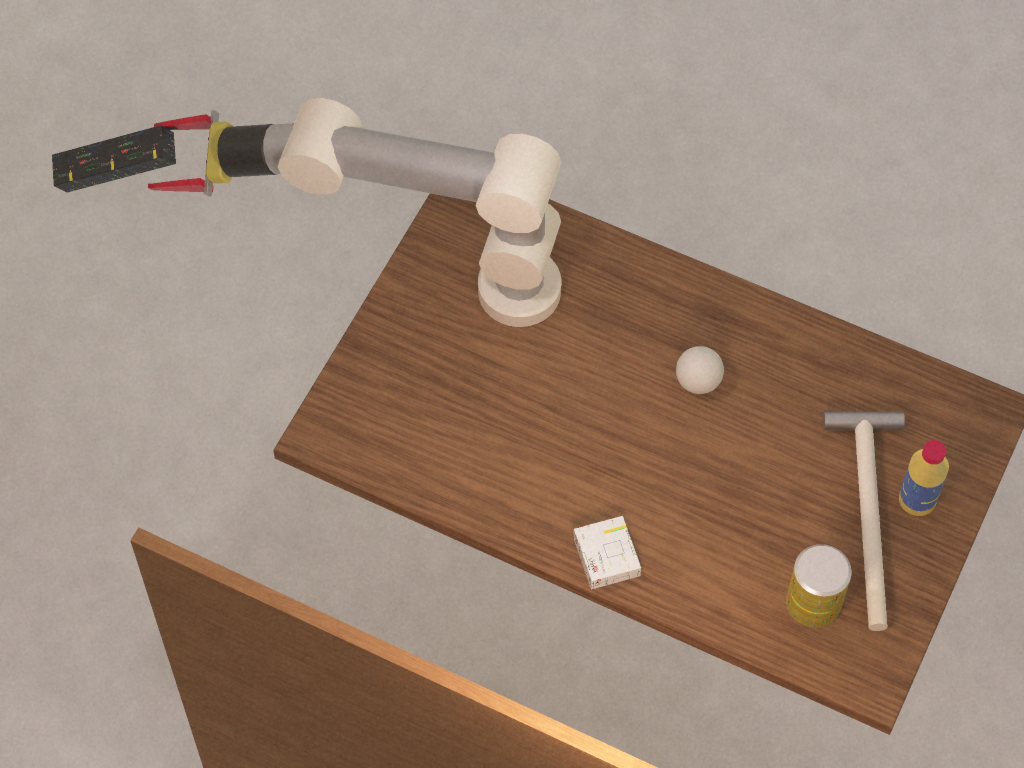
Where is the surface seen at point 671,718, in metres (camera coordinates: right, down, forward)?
(0.265, 0.556, 3.909)

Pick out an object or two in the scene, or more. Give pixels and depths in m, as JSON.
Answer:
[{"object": "hammer", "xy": [868, 498], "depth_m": 3.190}, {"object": "box", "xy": [114, 159], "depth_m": 3.340}]

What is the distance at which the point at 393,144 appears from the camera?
3.166 m

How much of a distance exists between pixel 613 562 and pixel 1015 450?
4.175ft

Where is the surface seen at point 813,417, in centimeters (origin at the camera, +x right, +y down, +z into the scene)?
(42.1, 4.7, 327.9)

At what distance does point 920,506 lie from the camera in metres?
3.180

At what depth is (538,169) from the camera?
3099 mm

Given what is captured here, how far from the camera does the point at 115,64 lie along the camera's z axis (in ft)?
14.948

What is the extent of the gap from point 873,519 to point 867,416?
157mm

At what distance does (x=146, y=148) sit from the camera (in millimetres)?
3323

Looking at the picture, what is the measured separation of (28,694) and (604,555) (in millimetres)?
1249

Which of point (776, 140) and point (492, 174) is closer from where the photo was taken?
point (492, 174)

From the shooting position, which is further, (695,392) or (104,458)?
(104,458)

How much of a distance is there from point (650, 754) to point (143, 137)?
1.337 m

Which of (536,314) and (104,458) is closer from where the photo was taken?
(536,314)

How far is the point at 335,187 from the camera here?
3220 mm

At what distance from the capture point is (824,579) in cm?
303.9

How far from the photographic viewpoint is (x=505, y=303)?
332.6 cm
